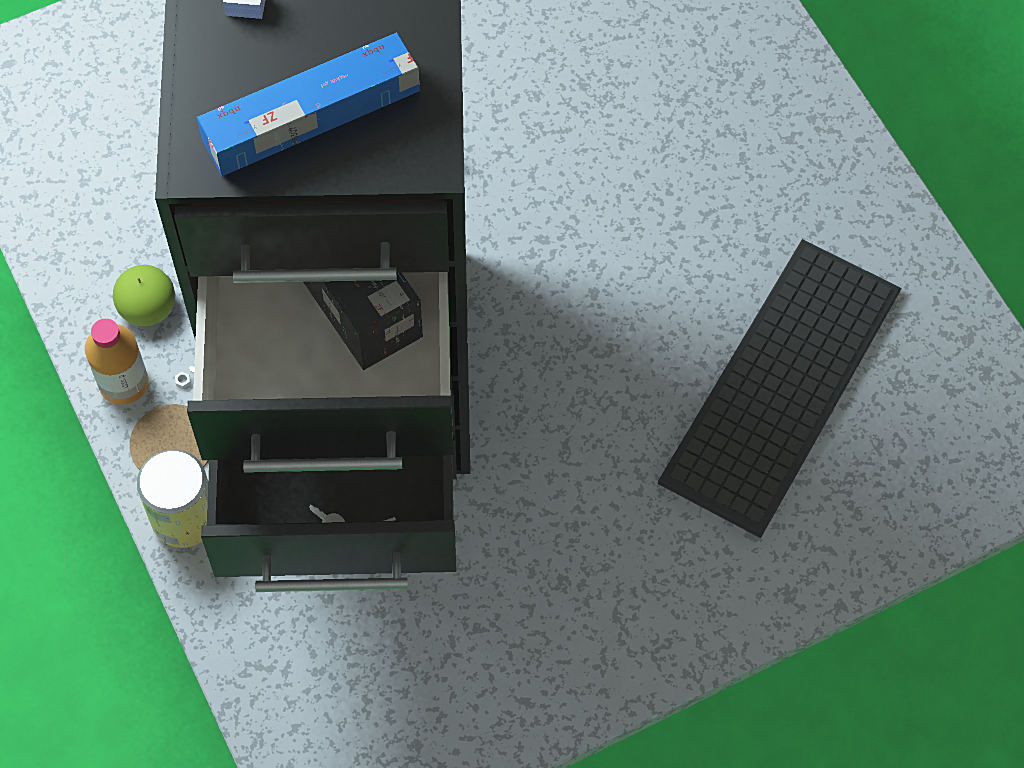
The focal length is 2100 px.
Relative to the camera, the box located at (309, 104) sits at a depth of 1.79 meters.
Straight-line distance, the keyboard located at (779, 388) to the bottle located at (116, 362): 0.74 meters.
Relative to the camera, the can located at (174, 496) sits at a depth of 2.22 meters.
